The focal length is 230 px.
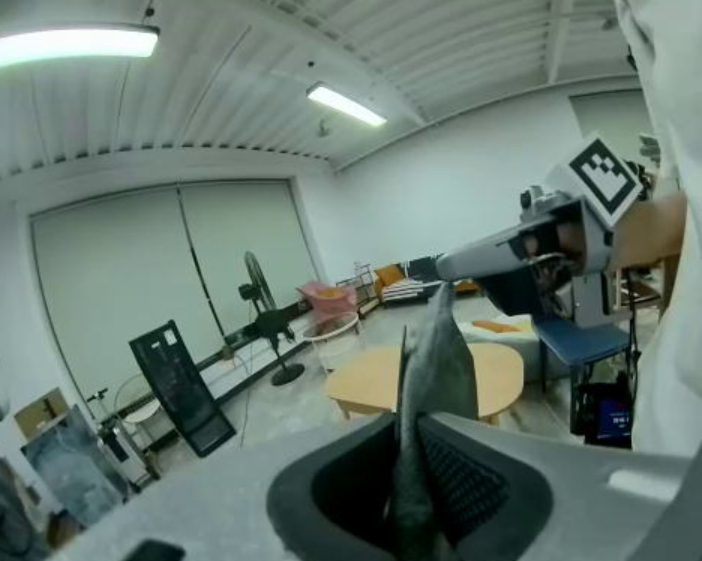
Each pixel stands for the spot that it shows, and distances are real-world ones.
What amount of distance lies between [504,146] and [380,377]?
11.505 ft

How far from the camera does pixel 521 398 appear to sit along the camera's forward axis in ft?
3.230

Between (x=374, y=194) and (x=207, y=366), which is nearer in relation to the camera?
(x=207, y=366)

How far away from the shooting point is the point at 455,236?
3.330m

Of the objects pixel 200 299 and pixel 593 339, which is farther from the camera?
pixel 200 299

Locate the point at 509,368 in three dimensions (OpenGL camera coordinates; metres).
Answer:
(0.637, -0.360, -0.737)

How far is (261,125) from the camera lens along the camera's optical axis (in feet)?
8.521

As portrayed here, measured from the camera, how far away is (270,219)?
356.4 centimetres

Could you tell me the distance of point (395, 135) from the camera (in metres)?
3.373

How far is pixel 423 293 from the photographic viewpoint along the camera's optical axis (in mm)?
3279

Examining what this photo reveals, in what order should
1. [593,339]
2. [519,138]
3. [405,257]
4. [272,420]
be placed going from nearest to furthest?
[593,339] < [272,420] < [519,138] < [405,257]

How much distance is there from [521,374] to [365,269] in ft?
12.167

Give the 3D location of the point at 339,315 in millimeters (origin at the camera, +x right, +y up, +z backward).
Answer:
(-147, -439, -2850)

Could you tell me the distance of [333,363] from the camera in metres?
2.210

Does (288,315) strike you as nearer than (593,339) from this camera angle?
No

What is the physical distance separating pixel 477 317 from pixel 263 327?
2649 millimetres

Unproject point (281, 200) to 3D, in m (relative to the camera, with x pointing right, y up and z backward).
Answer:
(-1.175, 1.323, -3.742)

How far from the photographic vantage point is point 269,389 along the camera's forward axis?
2.362 m

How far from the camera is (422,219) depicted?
359.0 cm

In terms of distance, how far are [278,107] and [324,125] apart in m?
0.832

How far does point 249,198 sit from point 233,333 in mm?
1944

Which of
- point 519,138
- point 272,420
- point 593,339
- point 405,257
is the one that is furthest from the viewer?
point 405,257

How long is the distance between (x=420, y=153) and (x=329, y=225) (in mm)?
1978
